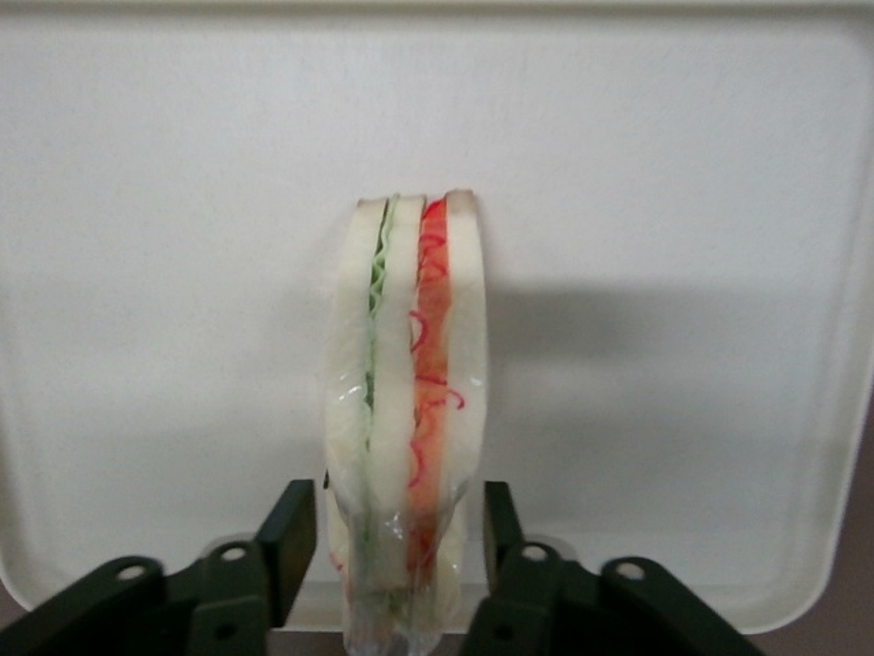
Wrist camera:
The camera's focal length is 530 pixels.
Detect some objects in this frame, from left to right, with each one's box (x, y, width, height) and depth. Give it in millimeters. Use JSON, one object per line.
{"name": "white plastic tray", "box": [0, 3, 874, 628], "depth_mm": 207}
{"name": "wrapped sandwich", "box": [325, 191, 161, 464], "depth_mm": 148}

